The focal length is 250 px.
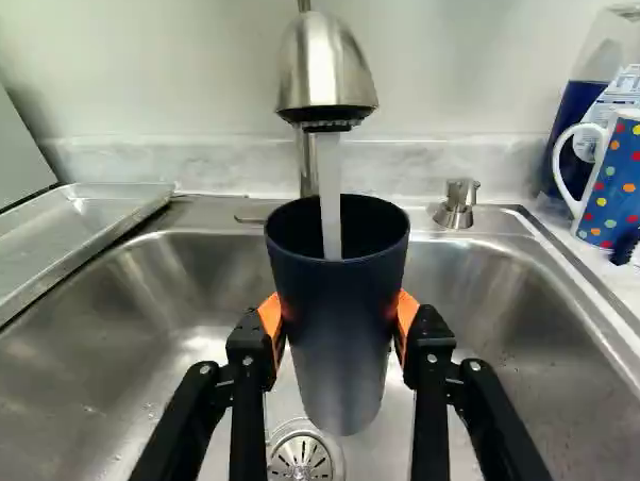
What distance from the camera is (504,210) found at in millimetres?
367

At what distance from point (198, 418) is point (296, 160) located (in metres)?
0.386

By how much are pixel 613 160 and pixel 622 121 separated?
3.8 cm

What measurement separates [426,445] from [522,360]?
11.33 inches

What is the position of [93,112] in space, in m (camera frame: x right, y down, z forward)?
(-0.396, -0.224, 0.469)

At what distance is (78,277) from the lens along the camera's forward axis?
313mm

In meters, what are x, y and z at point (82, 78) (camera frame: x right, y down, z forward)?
(-0.390, -0.266, 0.439)

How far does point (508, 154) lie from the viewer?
1.211 feet

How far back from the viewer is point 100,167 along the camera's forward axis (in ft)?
1.622

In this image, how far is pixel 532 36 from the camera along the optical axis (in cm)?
31.5

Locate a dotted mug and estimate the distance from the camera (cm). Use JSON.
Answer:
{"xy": [625, 177], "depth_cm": 23.8}

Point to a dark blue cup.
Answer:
(341, 352)

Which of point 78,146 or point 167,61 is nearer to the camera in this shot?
point 167,61

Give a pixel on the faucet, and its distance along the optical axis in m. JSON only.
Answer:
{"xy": [325, 70], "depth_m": 0.116}

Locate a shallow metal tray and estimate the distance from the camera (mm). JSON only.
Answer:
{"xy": [67, 241], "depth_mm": 458}

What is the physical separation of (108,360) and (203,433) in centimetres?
32.5

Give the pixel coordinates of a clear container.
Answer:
(593, 81)

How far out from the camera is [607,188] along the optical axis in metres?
0.254

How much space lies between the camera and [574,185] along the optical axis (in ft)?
1.005

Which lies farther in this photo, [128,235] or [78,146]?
[78,146]

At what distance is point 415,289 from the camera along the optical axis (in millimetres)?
359

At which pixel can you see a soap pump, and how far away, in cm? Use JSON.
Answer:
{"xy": [456, 203], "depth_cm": 32.7}

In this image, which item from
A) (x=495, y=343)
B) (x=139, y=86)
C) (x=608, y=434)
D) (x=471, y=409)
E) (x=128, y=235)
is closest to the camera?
(x=471, y=409)
